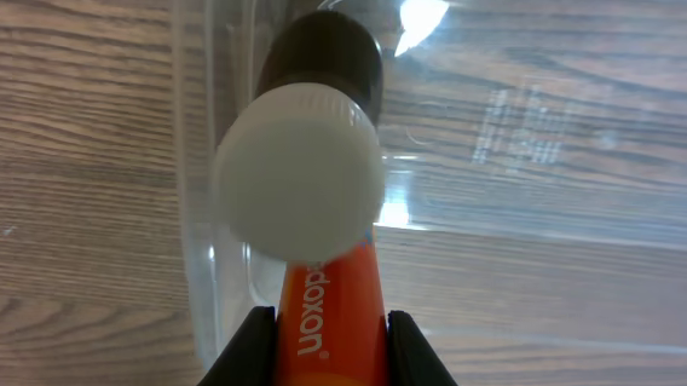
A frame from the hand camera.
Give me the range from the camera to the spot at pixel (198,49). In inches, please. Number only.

6.4

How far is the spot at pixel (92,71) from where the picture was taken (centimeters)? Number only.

16.5

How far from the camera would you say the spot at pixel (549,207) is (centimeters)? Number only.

20.2

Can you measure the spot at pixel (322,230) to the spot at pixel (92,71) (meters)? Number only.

0.156

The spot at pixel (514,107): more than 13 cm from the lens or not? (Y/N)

Y

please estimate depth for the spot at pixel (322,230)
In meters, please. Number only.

0.066

